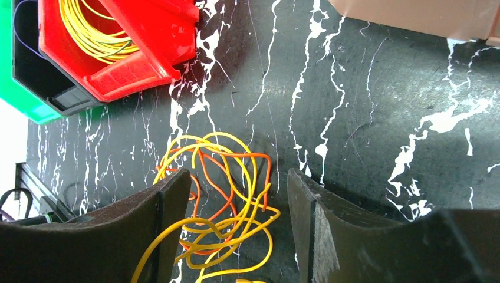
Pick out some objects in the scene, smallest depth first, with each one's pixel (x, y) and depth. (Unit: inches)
- yellow wire: [244, 221], 6.9 in
- red plastic bin: [163, 32], 7.1 in
- yellow wire: [108, 49], 8.4 in
- black plastic bin: [49, 82], 12.1 in

